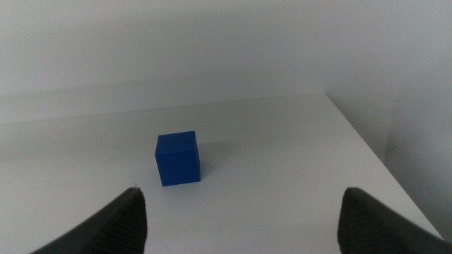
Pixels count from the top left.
the blue cube lateral side relative to the gripper: Left.
the blue cube ahead of fingertips along the gripper's axis: 26 centimetres.
